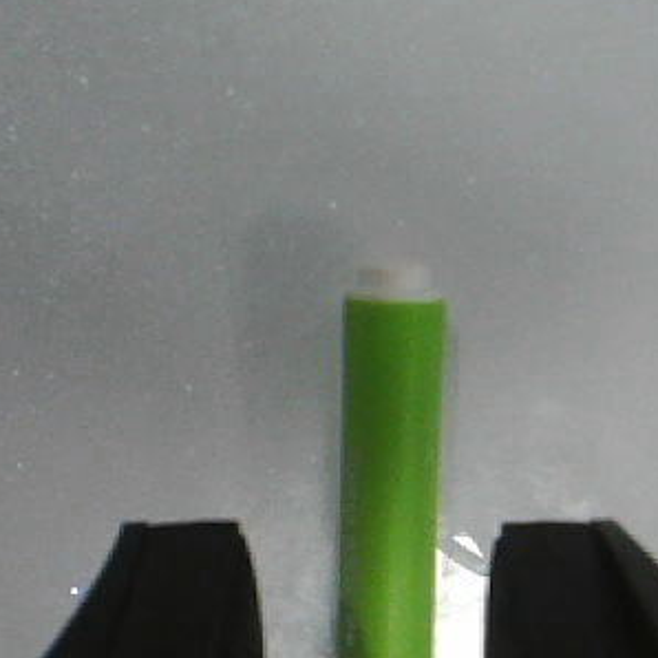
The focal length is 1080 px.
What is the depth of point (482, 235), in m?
0.172
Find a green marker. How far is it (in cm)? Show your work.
Pixel: (394, 316)
Opposite edges: (340, 566), (432, 569)
Apparent size = sqrt((432 - 340)^2 + (569 - 566)^2) = 92 px
Actual size: about 1.4 cm
Depth = focal length * actual size / apparent size = 1080 * 1.4 / 92 = 16.4 cm
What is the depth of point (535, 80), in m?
0.171
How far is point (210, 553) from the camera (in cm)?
10.3
